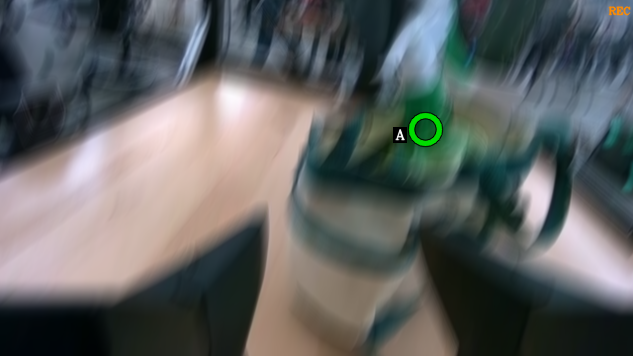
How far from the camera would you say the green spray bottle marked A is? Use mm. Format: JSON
{"result_mm": 195}
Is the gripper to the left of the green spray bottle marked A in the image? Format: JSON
{"result": true}
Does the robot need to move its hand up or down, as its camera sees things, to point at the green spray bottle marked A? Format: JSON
{"result": "up"}
